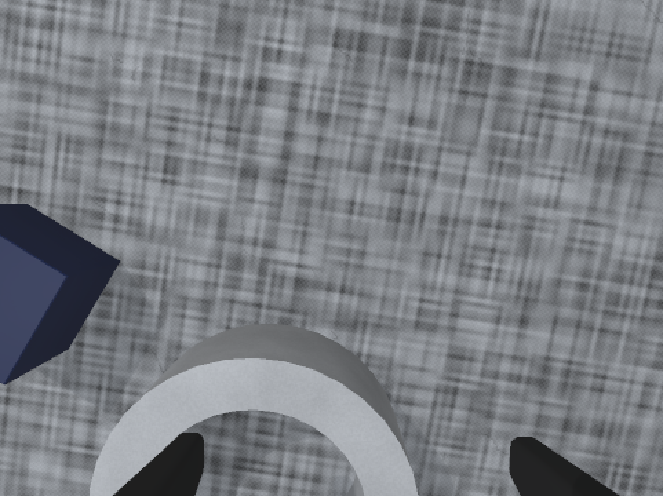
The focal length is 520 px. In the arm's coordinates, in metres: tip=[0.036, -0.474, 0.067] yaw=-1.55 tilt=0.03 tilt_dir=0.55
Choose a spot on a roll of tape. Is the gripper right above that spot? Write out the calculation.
Roll of tape: pixel (312, 396)
Spot straight below the gripper: (351, 404)
Error right in the picture ≈ -0.012 m
Error up in the picture ≈ 0.002 m
Picture right, in the arm's axes = (cos(yaw), sin(yaw)) = (cos(-1.55), sin(-1.55)) = (0.021, -1.000)
Picture up, in the arm's axes = (-sin(yaw), cos(yaw)) = (1.000, 0.021)
Move = error right * picture right + error up * picture up = -0.012 * (0.021, -1.000) + 0.002 * (1.000, 0.021) = (0.002, 0.012) m
Target = tip + move = (0.036, -0.474) + (0.002, 0.012) = (0.038, -0.462) m
Distance to move = sqrt(0.002^2 + 0.012^2) = 0.012 m
Lined up (within 0.02 m)? 0.012 < 0.02, so yes
